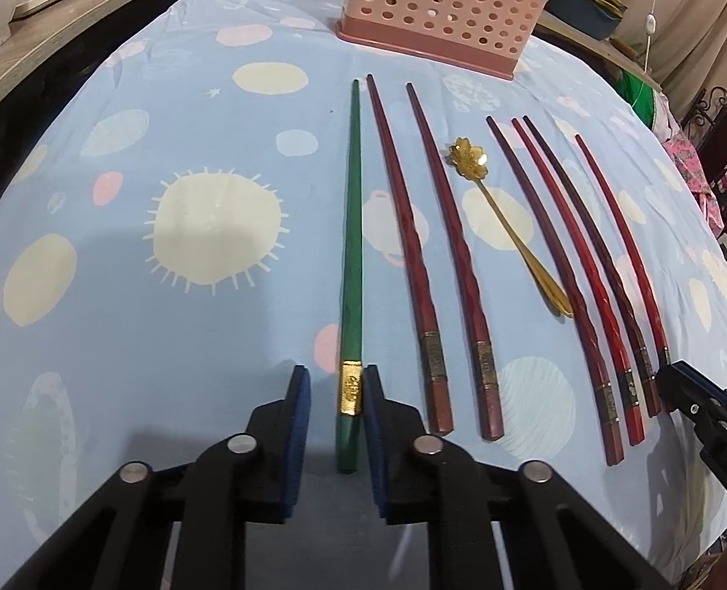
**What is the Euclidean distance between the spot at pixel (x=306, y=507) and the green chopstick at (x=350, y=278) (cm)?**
9.0cm

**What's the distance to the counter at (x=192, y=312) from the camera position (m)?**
0.127m

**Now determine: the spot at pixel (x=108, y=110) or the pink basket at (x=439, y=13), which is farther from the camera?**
the pink basket at (x=439, y=13)

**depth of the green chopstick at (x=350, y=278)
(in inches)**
5.8in

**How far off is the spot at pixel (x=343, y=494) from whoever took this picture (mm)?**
108mm

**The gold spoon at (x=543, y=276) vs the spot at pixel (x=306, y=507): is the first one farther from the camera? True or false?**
true

